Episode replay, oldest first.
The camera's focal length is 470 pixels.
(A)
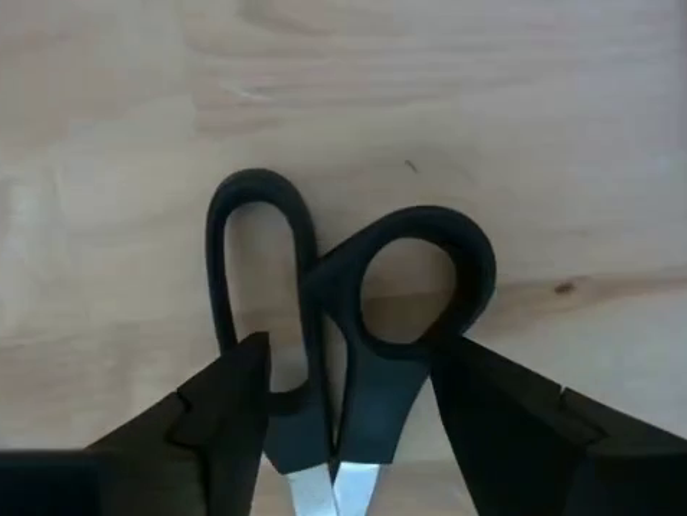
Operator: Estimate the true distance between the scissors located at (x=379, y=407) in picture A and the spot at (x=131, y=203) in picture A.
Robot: 0.091 meters
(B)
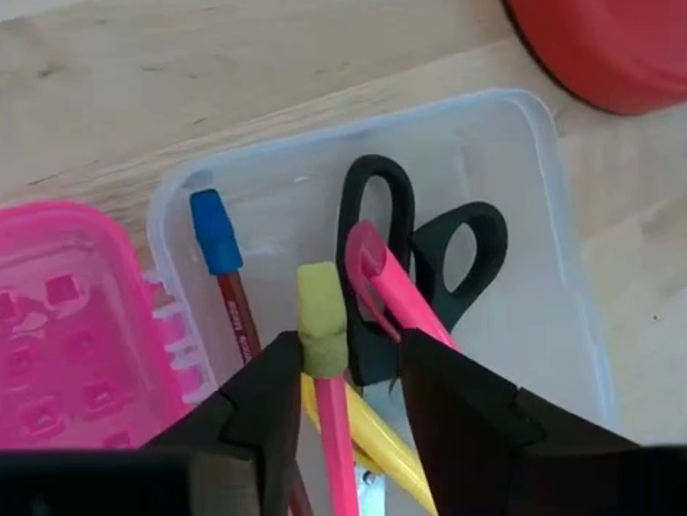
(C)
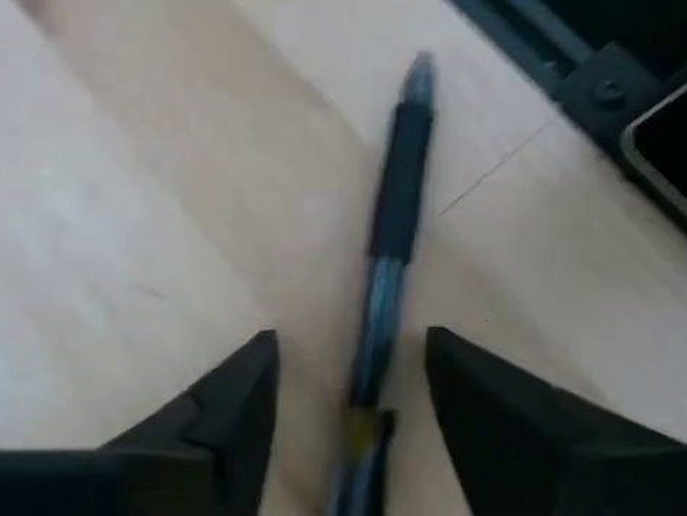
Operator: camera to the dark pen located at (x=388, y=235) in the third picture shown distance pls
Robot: 0.103 meters
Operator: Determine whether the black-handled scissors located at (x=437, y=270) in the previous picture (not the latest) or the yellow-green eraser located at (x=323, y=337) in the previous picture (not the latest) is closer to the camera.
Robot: The yellow-green eraser
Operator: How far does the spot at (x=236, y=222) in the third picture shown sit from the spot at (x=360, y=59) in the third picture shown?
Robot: 0.051 meters
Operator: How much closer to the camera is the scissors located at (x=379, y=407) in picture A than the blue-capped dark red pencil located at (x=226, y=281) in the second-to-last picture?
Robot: 0.023 meters
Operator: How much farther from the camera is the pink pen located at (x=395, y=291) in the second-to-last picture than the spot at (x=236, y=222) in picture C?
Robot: 0.042 meters
